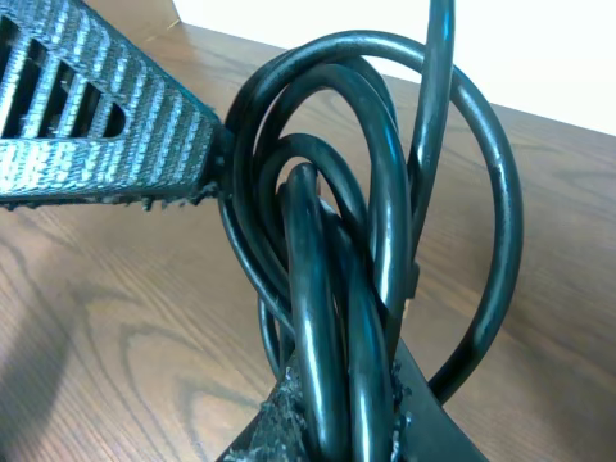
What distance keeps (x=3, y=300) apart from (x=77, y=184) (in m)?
0.608

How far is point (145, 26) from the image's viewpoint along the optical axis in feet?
3.142

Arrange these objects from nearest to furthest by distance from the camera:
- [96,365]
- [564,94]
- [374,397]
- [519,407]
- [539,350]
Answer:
[374,397]
[519,407]
[539,350]
[96,365]
[564,94]

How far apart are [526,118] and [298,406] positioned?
64.5 cm

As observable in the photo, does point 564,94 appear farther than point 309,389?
Yes

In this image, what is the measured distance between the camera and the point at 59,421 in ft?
1.460

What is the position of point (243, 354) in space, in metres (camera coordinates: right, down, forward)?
(-0.067, 0.131, 0.447)

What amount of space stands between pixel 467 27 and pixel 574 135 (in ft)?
0.702

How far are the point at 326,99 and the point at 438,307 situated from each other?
0.424 m

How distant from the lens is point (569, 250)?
44.3 centimetres

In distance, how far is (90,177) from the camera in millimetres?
74

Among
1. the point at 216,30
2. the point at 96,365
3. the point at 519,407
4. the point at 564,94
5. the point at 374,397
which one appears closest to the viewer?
the point at 374,397

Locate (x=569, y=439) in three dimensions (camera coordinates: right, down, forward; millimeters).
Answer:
(223, 178, 335)

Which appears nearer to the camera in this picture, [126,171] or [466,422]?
[126,171]

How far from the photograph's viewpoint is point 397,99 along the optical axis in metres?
0.673

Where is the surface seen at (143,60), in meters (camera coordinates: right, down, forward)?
(-0.028, -0.029, 0.074)

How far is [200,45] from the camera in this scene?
3.005ft

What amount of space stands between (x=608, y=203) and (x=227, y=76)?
2.214ft

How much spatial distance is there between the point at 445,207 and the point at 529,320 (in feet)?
0.562

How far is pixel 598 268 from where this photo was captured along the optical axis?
1.383ft

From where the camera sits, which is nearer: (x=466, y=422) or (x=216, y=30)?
(x=466, y=422)

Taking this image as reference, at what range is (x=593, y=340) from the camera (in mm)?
379

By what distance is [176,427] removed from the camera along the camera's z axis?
0.415 m
